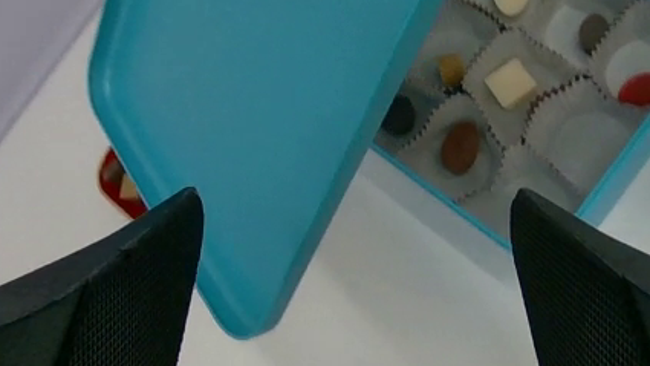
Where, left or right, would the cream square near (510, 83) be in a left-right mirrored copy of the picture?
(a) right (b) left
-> b
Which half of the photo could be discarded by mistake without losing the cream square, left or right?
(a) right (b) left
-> b
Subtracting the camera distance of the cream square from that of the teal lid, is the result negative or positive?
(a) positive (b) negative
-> b
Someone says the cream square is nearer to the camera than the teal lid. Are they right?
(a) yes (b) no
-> b
